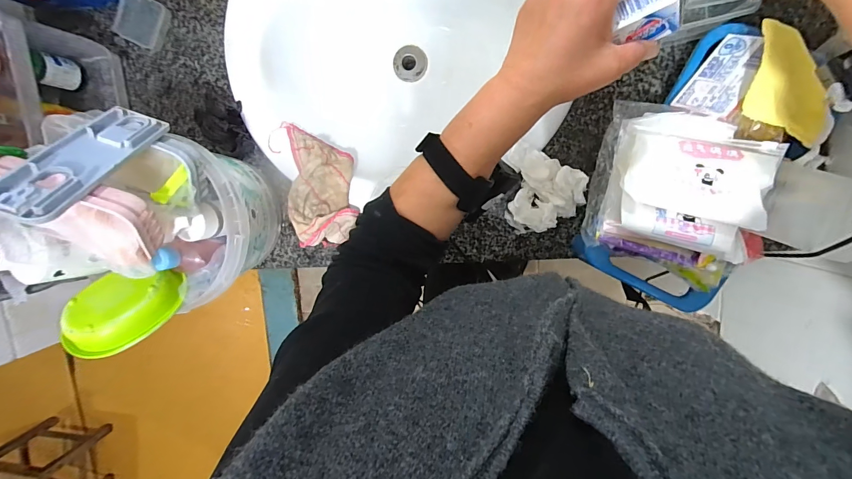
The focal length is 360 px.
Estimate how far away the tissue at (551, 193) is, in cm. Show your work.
Opposite edges: (524, 142), (524, 233)
Physical span ≈ 12.4 cm
Span in the image = 233 - 142 = 91 px
Distance = focal length · physical span / span in the image = 360 · 12.4 / 91 = 49.1 cm
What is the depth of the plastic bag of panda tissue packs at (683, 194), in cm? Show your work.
Opposite edges: (593, 171), (767, 225)
Physical span ≈ 20.1 cm
Span in the image = √((767 - 593)² + (225 - 171)²) = 182 px
Distance = focal length · physical span / span in the image = 360 · 20.1 / 182 = 39.8 cm
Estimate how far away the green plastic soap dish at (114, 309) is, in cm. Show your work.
Opposite edges: (62, 346), (183, 273)
Physical span ≈ 16.1 cm
Span in the image = √((183 - 62)² + (346 - 273)²) = 141 px
Distance = focal length · physical span / span in the image = 360 · 16.1 / 141 = 41.1 cm
